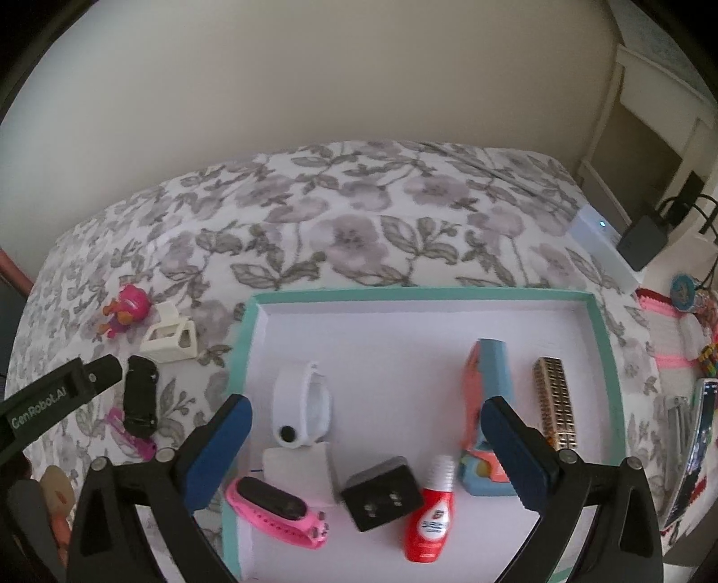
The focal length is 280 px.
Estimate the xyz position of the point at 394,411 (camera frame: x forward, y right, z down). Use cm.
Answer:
(18.2, 2.1, 6.6)

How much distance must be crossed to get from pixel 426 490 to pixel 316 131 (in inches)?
18.34

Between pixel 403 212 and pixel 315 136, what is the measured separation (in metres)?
0.234

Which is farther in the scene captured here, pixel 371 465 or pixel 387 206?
pixel 387 206

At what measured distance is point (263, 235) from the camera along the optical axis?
26.1 cm

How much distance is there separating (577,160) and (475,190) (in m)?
0.328

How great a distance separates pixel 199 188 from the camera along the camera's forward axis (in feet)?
1.096

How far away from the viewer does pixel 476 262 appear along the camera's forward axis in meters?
0.238

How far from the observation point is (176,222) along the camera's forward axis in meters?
0.302

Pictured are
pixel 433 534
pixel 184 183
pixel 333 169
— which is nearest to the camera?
pixel 433 534

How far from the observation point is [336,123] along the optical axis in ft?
1.146

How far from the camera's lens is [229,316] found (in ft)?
0.747

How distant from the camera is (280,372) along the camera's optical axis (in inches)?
6.01

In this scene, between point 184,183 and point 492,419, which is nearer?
point 492,419

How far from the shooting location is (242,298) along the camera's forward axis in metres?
0.235

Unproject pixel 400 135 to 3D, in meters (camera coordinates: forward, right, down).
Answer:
(0.367, 0.057, -0.284)

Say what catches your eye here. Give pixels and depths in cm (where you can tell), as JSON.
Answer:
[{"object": "red bottle", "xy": [431, 516], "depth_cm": 13.0}, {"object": "teal-rimmed white tray", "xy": [404, 296], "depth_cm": 20.0}, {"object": "gold harmonica", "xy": [554, 404], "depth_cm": 14.5}, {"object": "black plug adapter", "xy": [382, 498], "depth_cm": 11.4}, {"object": "pink smartwatch", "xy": [278, 509], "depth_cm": 11.9}, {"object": "white wristband", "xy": [305, 404]}]

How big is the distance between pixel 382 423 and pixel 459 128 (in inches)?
17.01
